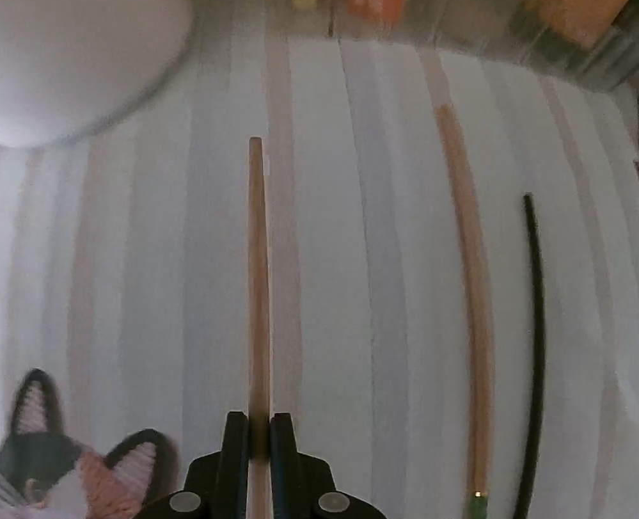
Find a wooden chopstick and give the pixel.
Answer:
(472,285)

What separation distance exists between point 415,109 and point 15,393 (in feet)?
0.916

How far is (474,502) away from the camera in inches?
6.45

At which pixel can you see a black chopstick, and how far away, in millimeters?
[538,349], 184 millimeters

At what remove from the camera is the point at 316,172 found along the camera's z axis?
0.201 meters

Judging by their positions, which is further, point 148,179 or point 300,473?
point 148,179

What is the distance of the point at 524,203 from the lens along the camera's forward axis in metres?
0.202

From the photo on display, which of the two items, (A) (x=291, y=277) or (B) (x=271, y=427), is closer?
(B) (x=271, y=427)

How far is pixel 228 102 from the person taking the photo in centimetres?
20.9

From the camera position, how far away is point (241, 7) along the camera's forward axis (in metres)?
0.231

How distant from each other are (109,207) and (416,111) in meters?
0.177

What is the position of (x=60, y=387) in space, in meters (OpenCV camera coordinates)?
(-0.133, 0.062, 0.164)

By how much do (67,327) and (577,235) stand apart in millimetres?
288

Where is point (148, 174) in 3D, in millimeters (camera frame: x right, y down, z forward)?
(-89, -48, 194)

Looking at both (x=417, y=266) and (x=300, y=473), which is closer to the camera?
(x=300, y=473)

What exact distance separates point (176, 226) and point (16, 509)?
0.195 meters

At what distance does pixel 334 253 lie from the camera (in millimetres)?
192

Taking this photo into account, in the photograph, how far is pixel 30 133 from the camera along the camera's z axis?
0.183 m

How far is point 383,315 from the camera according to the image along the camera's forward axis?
0.185m
